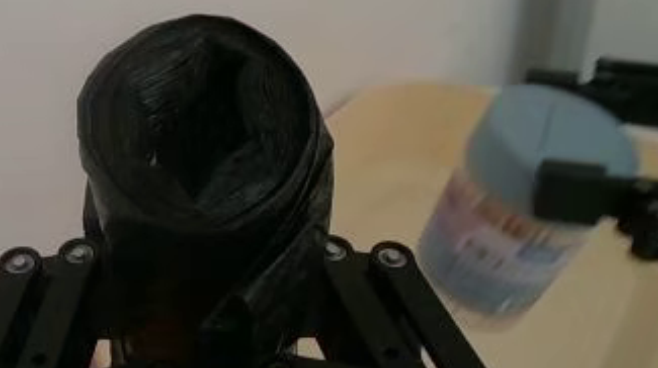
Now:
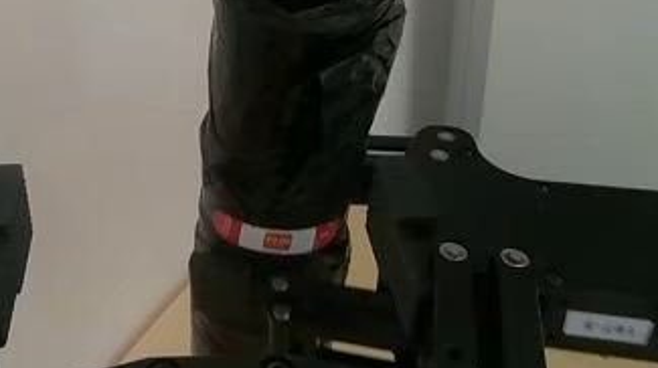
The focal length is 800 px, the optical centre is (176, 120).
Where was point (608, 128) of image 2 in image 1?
out of view
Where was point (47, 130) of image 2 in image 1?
out of view
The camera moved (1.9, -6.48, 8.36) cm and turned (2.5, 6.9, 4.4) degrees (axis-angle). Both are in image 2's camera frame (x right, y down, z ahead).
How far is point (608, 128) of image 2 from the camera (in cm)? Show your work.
Same point in image 1: out of view, so can't triangulate
Depth by eye ≈ 66.8 cm
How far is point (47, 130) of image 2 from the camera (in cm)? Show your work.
Same point in image 1: out of view, so can't triangulate
Depth by eye ≈ 35.5 cm
